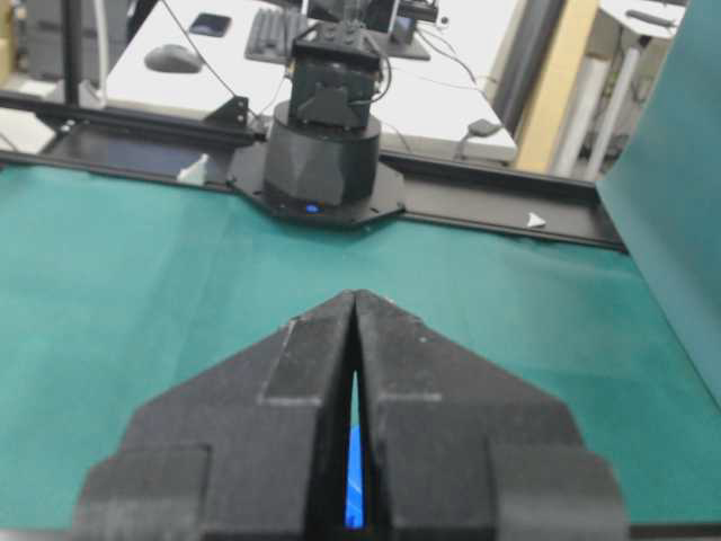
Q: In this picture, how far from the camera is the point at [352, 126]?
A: 78.8 cm
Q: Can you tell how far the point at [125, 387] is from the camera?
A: 53.7 cm
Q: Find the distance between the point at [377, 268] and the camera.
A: 75.1 cm
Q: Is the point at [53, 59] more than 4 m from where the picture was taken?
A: no
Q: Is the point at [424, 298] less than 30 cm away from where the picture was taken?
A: no
